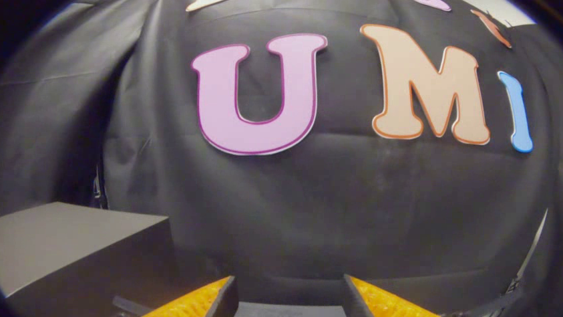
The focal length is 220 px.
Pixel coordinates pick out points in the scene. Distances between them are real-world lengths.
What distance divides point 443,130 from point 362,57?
0.234 meters

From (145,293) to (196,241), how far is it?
1.094ft

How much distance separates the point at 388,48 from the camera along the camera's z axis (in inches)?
13.86

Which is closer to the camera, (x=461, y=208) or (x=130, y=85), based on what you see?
(x=461, y=208)

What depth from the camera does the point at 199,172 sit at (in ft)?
1.577

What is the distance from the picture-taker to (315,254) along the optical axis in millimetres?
431

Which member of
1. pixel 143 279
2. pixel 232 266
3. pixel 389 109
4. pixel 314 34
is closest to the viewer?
pixel 143 279

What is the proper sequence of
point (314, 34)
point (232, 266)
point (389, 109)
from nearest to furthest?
point (389, 109), point (314, 34), point (232, 266)

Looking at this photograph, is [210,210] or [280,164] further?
[210,210]

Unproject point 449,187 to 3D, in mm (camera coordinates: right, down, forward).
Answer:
(361, 54, 368)

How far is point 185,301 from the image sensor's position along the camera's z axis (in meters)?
0.089

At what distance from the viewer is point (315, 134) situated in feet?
1.341

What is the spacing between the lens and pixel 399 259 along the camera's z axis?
39.7cm

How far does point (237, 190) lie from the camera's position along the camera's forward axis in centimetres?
46.1

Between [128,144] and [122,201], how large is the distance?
0.178 metres

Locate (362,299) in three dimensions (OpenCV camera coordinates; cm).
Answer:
(4.5, 8.8, 9.0)

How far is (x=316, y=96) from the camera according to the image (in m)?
0.395

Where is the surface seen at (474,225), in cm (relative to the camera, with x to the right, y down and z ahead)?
(47.4, 16.0, 35.6)

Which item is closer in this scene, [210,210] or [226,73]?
[226,73]

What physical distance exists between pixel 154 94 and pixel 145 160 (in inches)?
7.93

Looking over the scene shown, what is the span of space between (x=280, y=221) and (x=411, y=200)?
0.931 feet

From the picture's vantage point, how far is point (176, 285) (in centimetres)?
23.4

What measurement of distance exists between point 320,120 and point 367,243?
30.8 cm
